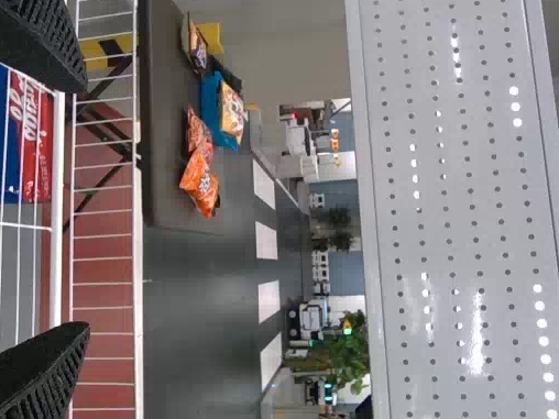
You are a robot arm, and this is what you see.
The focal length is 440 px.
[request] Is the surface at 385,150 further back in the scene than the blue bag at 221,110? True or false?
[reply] False
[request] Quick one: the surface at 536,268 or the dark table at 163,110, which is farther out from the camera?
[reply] The dark table at 163,110
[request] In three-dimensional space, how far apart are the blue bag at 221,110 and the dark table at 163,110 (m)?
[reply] 0.341 m
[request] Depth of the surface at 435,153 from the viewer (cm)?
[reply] 43.1 cm
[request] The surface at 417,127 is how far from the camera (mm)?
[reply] 435 mm
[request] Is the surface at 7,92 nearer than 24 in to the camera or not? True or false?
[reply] True
